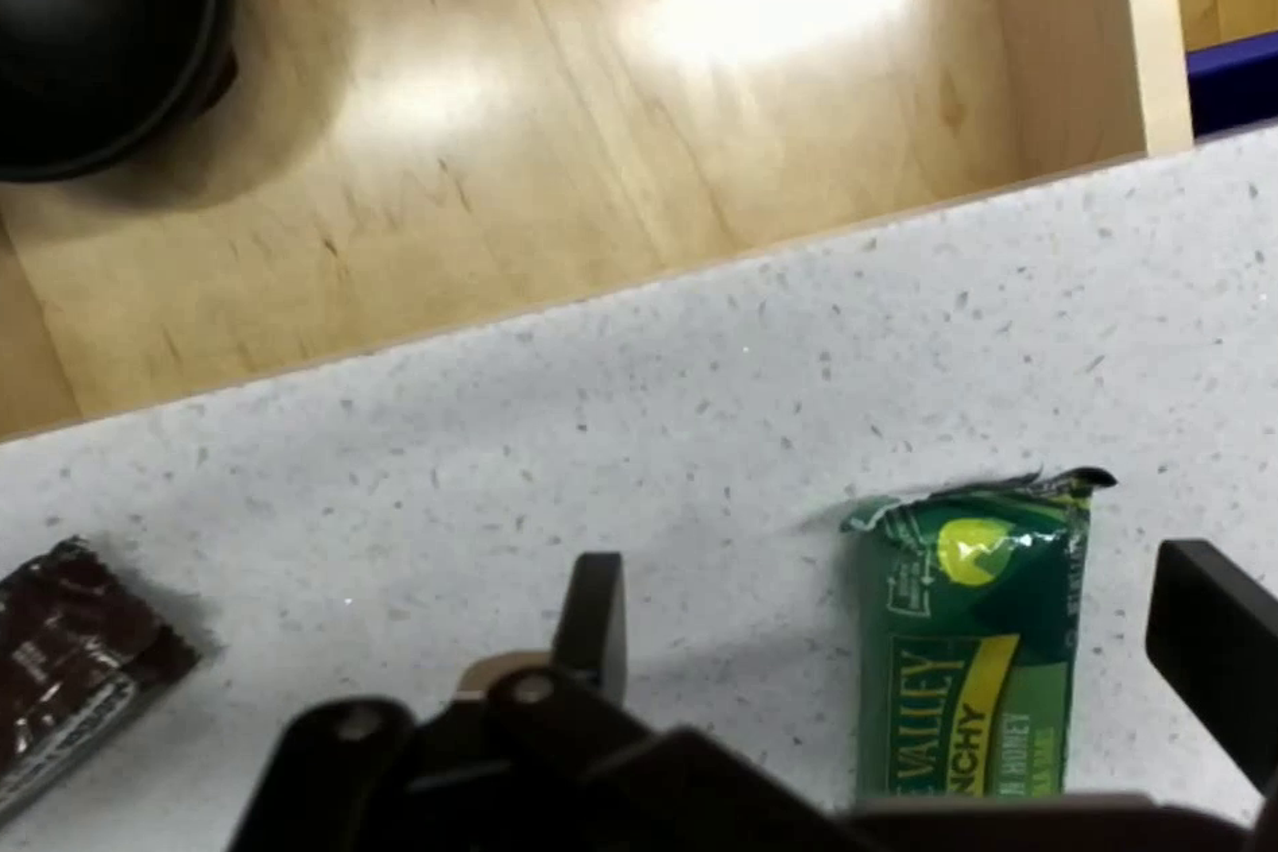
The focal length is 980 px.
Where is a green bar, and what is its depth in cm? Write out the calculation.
Pixel: (971, 646)
Endpoints: (857, 642), (1079, 630)
Size in the image = √((1079 - 857)² + (642 - 630)²) = 222 px
Physical size ≈ 4.3 cm
Distance from the camera = focal length · physical size / size in the image = 980 · 4.3 / 222 = 19.0 cm
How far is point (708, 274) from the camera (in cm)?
19.5
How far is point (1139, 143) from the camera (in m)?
0.26
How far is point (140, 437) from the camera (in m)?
0.20
